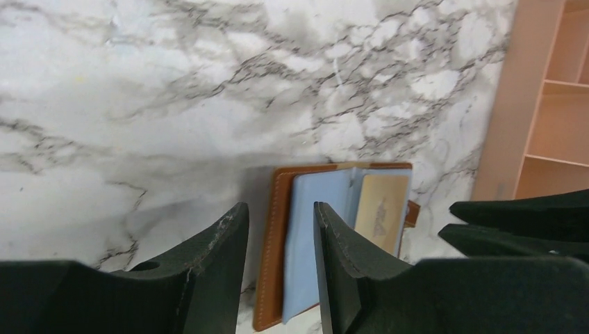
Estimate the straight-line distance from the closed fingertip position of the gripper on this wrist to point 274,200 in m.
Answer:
0.024

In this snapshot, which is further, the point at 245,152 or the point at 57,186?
the point at 245,152

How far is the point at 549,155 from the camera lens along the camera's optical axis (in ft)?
1.121

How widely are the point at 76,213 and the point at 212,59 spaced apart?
9.7cm

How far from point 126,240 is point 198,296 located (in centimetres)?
10.1

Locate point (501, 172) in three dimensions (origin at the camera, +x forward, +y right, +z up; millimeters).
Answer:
(331, 227, -3)

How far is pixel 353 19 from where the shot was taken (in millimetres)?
203

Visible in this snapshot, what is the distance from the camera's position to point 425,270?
3.5cm

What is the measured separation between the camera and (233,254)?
0.105m

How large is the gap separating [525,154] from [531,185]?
55 millimetres

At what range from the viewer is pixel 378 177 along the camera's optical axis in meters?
0.226

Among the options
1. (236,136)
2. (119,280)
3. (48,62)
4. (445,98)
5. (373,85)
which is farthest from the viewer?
(445,98)

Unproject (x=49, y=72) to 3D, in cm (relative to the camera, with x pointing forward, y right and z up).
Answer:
(11.9, -9.9, 3.9)

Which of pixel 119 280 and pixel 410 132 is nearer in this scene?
pixel 119 280

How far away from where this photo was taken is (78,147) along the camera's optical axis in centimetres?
12.9

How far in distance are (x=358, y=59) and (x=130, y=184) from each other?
165 mm

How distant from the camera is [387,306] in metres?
0.048

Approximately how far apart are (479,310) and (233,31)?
16.3 cm

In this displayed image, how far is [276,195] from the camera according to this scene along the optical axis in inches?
6.80

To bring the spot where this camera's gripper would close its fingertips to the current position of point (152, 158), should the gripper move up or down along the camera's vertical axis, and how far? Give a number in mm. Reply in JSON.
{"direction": "up", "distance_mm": 25}

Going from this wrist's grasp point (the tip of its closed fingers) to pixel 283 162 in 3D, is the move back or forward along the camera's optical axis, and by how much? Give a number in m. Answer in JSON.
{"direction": "forward", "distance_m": 0.042}

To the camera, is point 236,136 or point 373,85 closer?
point 236,136

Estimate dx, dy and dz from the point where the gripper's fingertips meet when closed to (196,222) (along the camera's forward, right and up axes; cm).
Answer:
(1.7, -4.8, -1.0)

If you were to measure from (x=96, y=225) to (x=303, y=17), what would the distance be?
15.9cm

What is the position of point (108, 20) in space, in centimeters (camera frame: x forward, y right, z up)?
(12.7, -8.0, 6.4)

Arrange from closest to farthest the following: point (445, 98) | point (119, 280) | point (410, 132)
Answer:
point (119, 280) → point (410, 132) → point (445, 98)

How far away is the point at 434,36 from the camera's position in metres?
0.258
